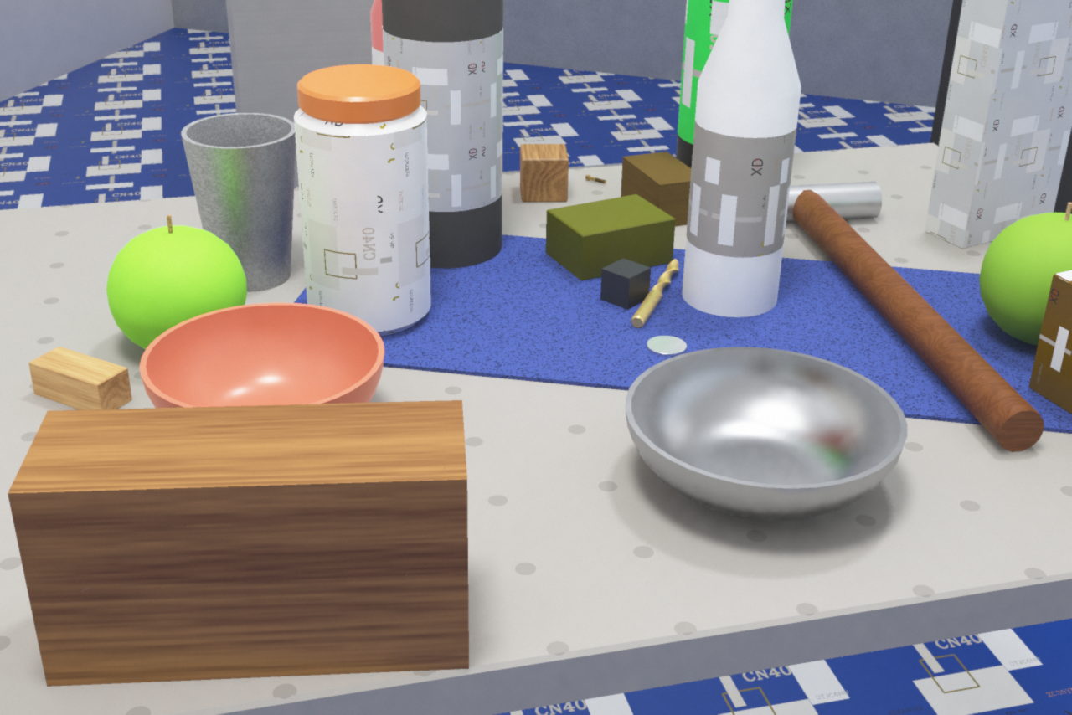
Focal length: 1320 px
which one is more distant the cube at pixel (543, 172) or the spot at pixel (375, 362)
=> the cube at pixel (543, 172)
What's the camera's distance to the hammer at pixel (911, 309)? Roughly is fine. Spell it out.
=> seventy-eight centimetres
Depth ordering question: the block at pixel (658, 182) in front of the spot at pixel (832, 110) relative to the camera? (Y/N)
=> Y
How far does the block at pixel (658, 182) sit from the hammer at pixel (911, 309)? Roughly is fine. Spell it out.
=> twenty-three centimetres
